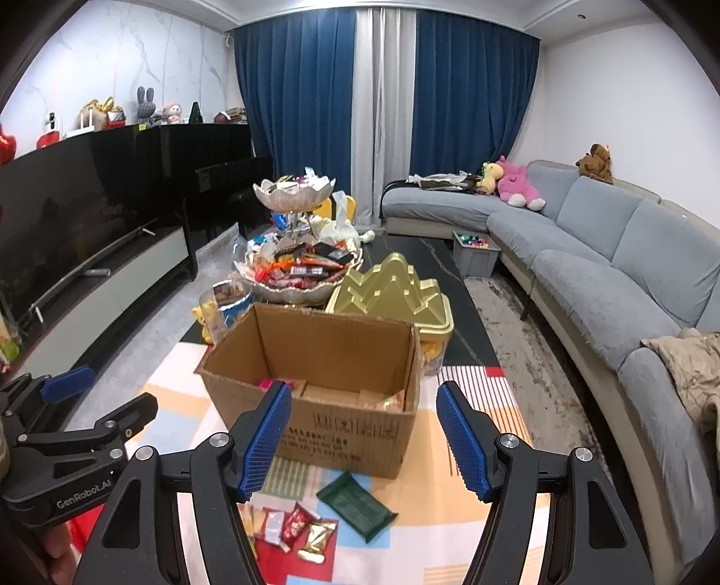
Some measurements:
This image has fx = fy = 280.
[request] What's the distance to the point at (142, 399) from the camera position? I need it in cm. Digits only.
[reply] 12.1
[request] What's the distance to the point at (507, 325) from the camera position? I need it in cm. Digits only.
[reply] 125.8
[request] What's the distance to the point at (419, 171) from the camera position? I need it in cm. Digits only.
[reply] 237.6
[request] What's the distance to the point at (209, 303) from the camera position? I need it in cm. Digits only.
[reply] 42.9
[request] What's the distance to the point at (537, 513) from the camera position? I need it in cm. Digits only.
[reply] 24.0
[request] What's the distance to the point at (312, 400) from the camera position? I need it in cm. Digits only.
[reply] 23.8
